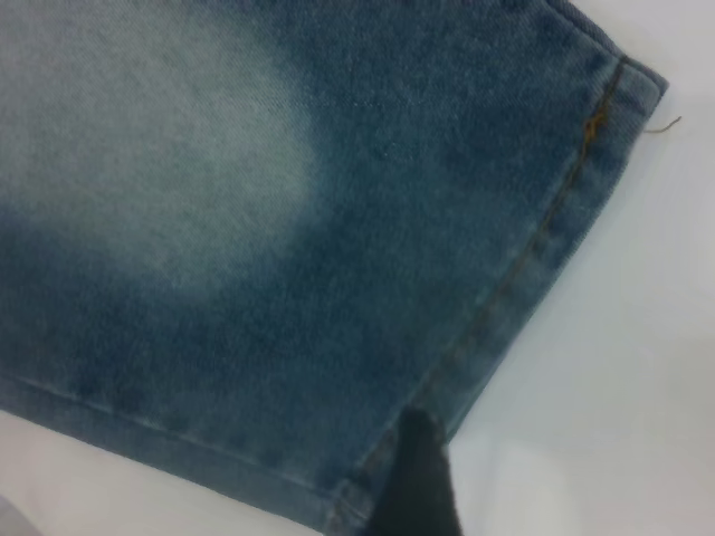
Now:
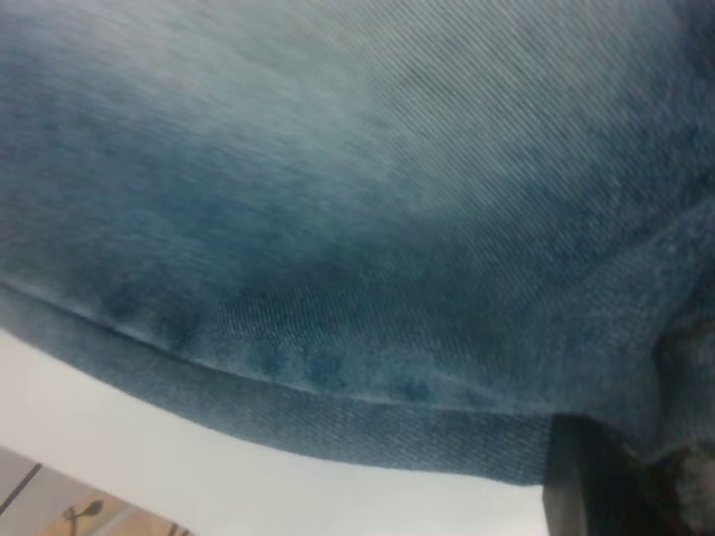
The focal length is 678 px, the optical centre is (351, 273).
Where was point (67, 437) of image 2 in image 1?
out of view
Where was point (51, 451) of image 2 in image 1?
out of view
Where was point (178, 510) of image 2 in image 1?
out of view
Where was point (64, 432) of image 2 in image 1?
out of view
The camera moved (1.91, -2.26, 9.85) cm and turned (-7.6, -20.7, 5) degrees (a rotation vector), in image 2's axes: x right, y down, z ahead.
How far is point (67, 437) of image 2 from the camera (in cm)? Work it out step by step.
Match in image 1: out of view, so can't triangulate
Estimated depth ≈ 20.8 cm
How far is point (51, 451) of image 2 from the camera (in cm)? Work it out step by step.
Match in image 1: out of view, so can't triangulate
Estimated depth ≈ 21.4 cm
